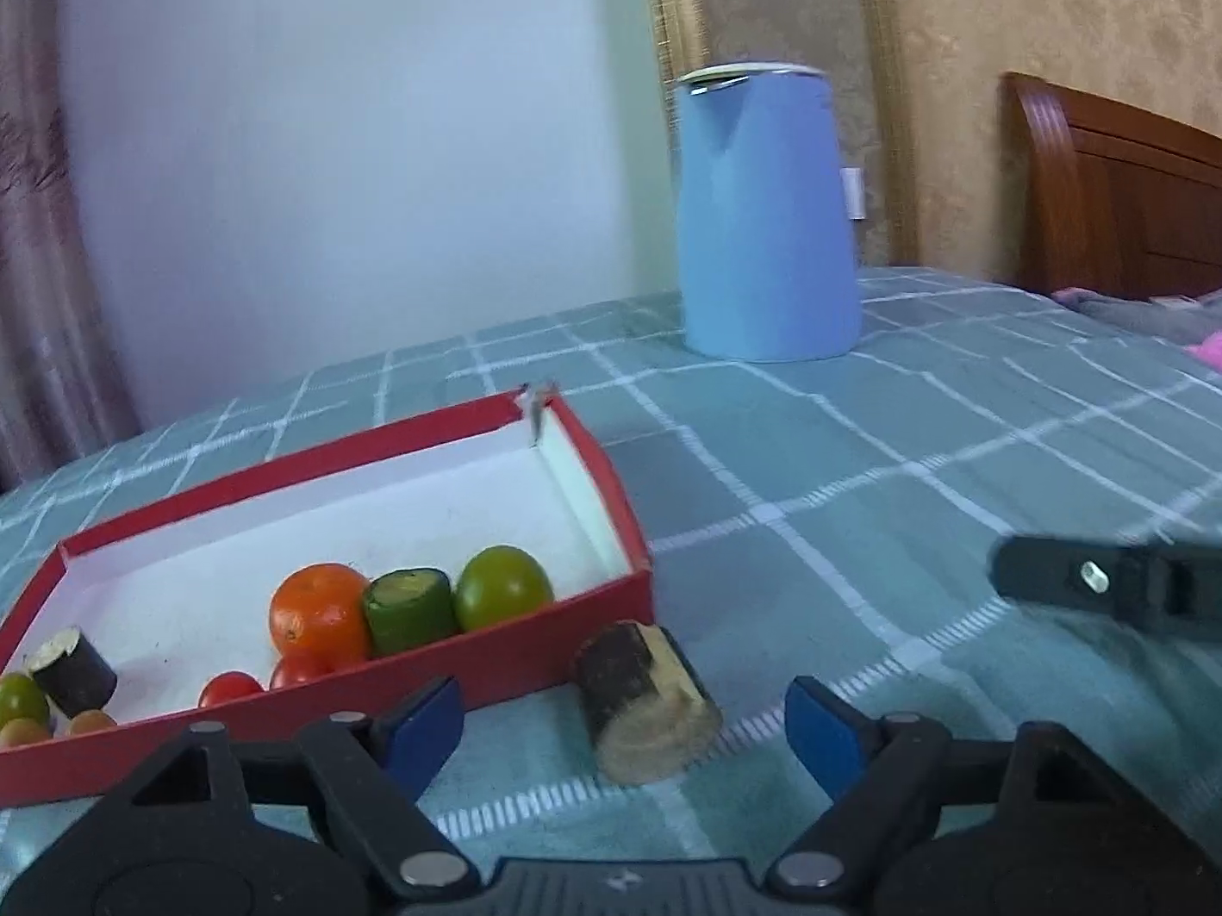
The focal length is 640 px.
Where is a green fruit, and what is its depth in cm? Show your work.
Pixel: (504, 584)
Opposite edges: (455, 598), (542, 569)
Size in the image = sqrt((542 - 455)**2 + (598 - 569)**2) = 92 px
Physical size ~ 3.0 cm
Distance = focal length * physical size / size in the image = 640 * 3.0 / 92 = 20.9 cm
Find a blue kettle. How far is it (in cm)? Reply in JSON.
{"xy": [768, 258], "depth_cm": 42.9}
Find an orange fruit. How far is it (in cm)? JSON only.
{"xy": [318, 603], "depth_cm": 20.6}
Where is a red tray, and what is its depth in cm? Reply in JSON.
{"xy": [107, 564], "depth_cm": 29.1}
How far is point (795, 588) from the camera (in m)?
0.231
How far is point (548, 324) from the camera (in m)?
0.639
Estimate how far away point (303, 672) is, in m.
0.184
